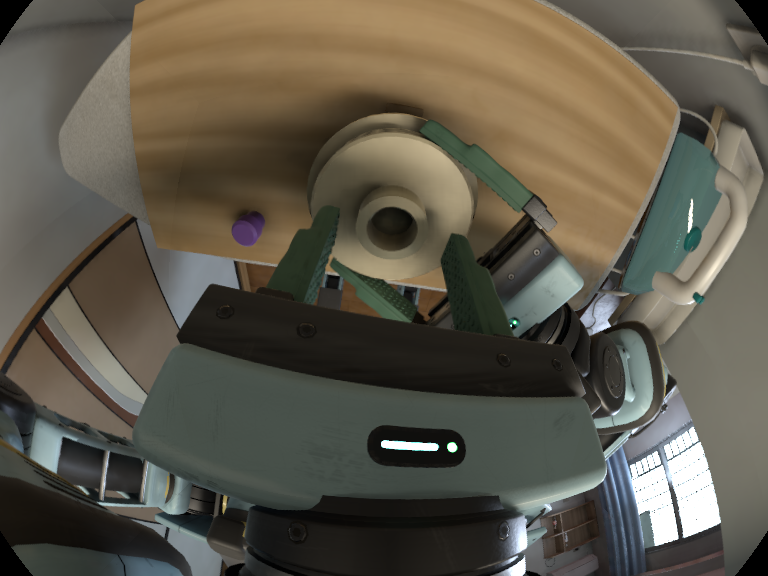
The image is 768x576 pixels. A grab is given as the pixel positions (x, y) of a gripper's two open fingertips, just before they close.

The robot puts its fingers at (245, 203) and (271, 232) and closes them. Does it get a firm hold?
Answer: Yes

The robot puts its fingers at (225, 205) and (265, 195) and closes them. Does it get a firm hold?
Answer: No

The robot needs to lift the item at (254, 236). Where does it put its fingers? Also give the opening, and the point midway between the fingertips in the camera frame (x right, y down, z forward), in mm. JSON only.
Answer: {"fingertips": [[237, 206], [270, 237]], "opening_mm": 53, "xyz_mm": [-145, -74, 276]}

